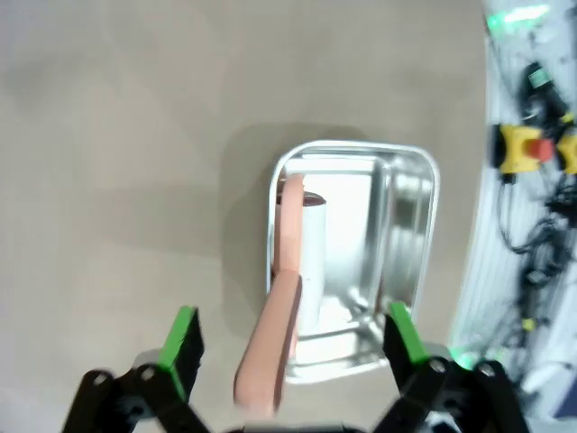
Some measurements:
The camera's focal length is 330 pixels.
(1) In this picture, how far from the camera is the surface at 76,126?
Solution: The depth is 20 cm.
(2) Measure the straight-line distance from the surface at 40,198 to the surface at 130,40.
Solution: Around 14 cm, point to point.
(3) Is the surface at 130,40 set back farther from the camera than the surface at 384,251? Answer yes or no.
Solution: no
(4) Please determine how far apart the surface at 384,251 and the surface at 157,197 are.
Solution: That's roughly 20 cm.
(5) How far would I have to move to get from the surface at 311,256 to the surface at 139,249 in a straight line?
Solution: approx 13 cm
(6) How far back from the lens is the surface at 157,197?
Solution: Somewhere near 23 cm.
(7) How far back from the lens is the surface at 40,198?
Solution: About 21 cm.
(8) What's the distance from my viewpoint to the surface at 311,256?
Solution: It's about 23 cm away.
